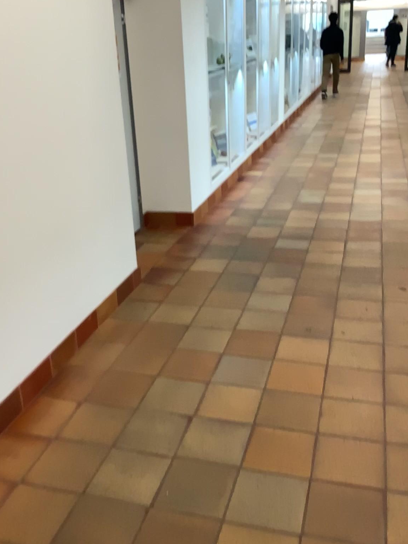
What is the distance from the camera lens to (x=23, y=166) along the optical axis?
2.36 meters

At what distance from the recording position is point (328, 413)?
7.73 feet

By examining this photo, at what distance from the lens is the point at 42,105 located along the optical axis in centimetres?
246

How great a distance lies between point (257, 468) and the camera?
208 centimetres

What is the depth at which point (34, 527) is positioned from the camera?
1.88 meters

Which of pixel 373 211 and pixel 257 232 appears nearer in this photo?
pixel 257 232

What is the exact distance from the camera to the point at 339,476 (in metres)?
2.03

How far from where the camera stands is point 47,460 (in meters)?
2.17

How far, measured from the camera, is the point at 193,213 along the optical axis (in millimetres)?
4856

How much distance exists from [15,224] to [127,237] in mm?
1257

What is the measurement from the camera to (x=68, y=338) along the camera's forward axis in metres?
2.87

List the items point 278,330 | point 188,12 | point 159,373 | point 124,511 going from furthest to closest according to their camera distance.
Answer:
point 188,12 → point 278,330 → point 159,373 → point 124,511

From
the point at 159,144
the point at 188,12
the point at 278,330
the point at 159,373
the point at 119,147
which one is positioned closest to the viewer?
the point at 159,373

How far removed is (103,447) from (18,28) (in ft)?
5.56

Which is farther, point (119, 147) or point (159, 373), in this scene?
point (119, 147)

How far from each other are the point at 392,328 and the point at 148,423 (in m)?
1.40

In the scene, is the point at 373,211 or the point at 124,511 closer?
the point at 124,511

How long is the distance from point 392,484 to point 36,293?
1630 mm

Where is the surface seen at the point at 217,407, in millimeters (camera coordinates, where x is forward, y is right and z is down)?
(2426, 57, 571)

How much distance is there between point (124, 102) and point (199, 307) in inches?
59.1

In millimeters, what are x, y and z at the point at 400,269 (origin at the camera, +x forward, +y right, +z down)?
(3635, 1259, -15)

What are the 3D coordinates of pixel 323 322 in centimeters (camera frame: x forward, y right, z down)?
(306, 64, 27)

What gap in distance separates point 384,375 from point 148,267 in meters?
1.85
